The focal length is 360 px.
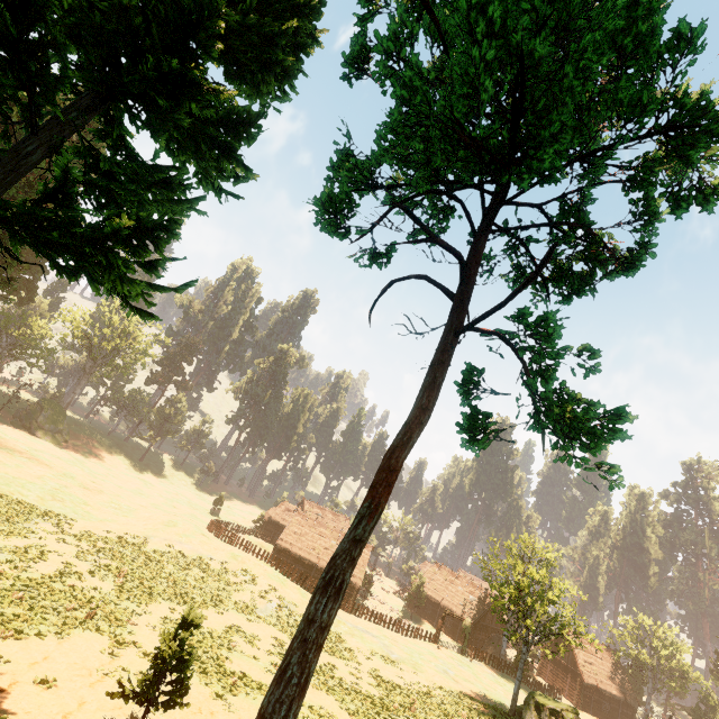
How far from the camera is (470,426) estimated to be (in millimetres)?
10297

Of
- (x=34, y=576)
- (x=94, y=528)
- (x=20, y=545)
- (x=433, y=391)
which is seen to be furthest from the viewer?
(x=94, y=528)

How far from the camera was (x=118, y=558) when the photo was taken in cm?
2528

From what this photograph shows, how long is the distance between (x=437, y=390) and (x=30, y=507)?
34407 millimetres

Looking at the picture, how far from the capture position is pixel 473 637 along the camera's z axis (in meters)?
50.0

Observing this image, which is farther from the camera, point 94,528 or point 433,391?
point 94,528

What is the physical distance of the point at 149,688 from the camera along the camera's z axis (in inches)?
403

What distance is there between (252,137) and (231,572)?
110 ft

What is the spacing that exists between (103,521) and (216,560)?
10.4 m

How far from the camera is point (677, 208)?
816cm

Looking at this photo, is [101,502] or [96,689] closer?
[96,689]

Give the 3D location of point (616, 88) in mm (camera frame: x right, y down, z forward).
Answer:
(5501, -5813, 7703)

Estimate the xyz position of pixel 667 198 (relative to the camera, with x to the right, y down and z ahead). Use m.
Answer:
(7.00, -3.66, 8.16)

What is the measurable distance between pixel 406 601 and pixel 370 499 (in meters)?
66.7

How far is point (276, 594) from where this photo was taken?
102 ft

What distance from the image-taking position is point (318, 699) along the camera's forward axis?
18.2 meters

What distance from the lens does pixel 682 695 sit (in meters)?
58.0

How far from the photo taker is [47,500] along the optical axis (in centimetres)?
3061

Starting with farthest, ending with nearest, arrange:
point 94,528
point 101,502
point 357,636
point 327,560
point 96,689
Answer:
point 327,560 > point 101,502 > point 357,636 > point 94,528 > point 96,689

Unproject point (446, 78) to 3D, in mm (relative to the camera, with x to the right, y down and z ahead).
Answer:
(3387, -10947, 13984)

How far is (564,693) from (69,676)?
207 ft

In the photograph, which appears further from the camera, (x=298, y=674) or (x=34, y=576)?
(x=34, y=576)

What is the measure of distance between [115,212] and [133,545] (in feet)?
98.1
